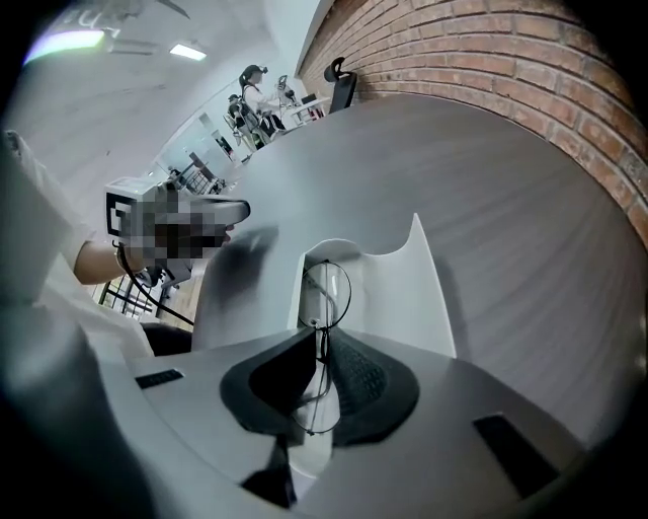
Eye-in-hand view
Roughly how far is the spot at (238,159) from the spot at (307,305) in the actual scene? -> 530.7 cm
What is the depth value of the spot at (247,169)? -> 49.0 cm
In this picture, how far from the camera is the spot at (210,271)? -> 22.6 cm
